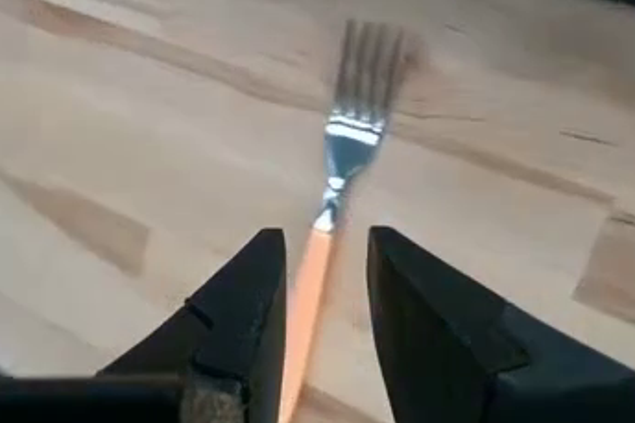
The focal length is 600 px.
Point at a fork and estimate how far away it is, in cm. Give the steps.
Location: (368, 65)
Edge pixels: (300, 392), (380, 24)
Size in pixels = √((380 - 300)² + (392 - 24)²) = 377 px
True size ≈ 17.4 cm
Depth = focal length × true size / size in pixels = 600 × 17.4 / 377 = 27.7 cm
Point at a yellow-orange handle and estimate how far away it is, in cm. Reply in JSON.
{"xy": [307, 287], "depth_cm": 27.1}
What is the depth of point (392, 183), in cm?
25.6
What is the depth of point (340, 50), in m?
0.258
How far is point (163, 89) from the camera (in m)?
0.297
